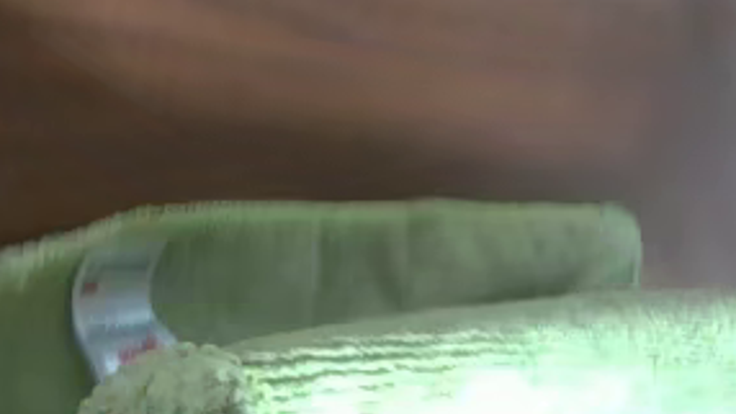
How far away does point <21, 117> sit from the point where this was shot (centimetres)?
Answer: 15.2 cm
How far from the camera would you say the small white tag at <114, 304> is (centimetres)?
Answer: 16.6 cm
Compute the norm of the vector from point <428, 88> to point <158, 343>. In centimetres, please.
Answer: 12.8 cm
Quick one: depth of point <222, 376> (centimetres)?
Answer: 9.9 cm
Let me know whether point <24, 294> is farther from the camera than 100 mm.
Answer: yes
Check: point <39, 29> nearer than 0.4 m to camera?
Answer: yes
